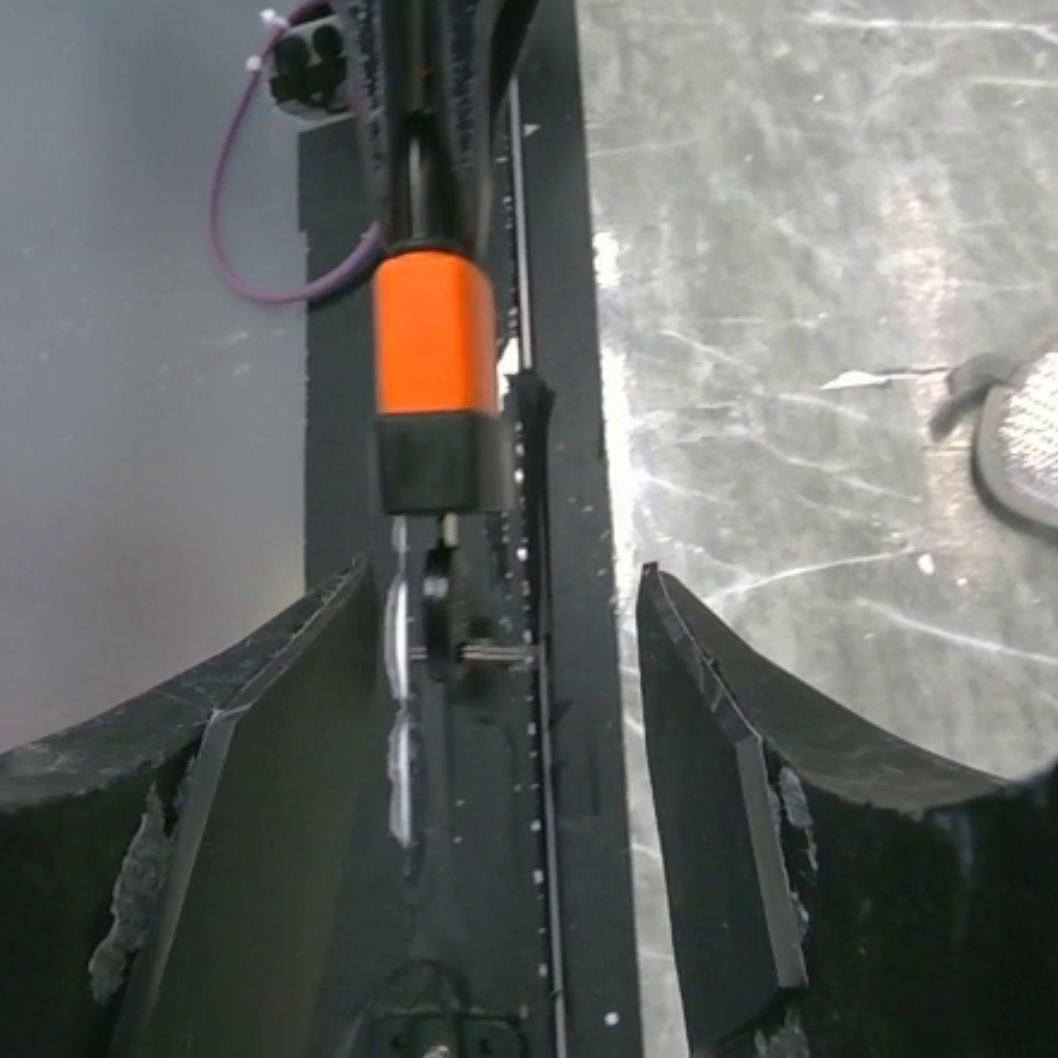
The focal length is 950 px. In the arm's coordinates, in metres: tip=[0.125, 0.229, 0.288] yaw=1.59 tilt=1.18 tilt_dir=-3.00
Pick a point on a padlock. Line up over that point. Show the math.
Padlock: pixel (433, 375)
Where the gripper would land: (712, 695)
Error right in the picture ≈ -0.007 m
Error up in the picture ≈ 0.032 m
Picture right, in the arm's axes = (cos(yaw), sin(yaw)) = (cos(1.59), sin(1.59)) = (-0.019, 1.000)
Picture up, in the arm's axes = (-sin(yaw), cos(yaw)) = (-1.000, -0.019)
Move = error right × picture right + error up × picture up = -0.007 × (-0.019, 1.000) + 0.032 × (-1.000, -0.019) = (-0.032, -0.008) m
Goal = tip + move = (0.125, 0.229) + (-0.032, -0.008) = (0.093, 0.221) m
Distance to move = √((-0.032)² + (-0.008)²) = 0.033 m
Lined up to begin with (within 0.02 m)? 0.033 ≥ 0.02, so no
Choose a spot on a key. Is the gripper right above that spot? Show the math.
Key: pixel (442, 608)
Where the gripper would land: (712, 695)
Error right in the picture ≈ -0.012 m
Error up in the picture ≈ -0.001 m
Picture right, in the arm's axes = (cos(yaw), sin(yaw)) = (cos(1.59), sin(1.59)) = (-0.019, 1.000)
Picture up, in the arm's axes = (-sin(yaw), cos(yaw)) = (-1.000, -0.019)
Move = error right × picture right + error up × picture up = -0.012 × (-0.019, 1.000) + (-0.001) × (-1.000, -0.019) = (0.001, -0.012) m
Goal = tip + move = (0.125, 0.229) + (0.001, -0.012) = (0.126, 0.217) m
Distance to move = √(0.001² + (-0.012)²) = 0.012 m
Lined up (within 0.02 m)? 0.012 < 0.02, so yes
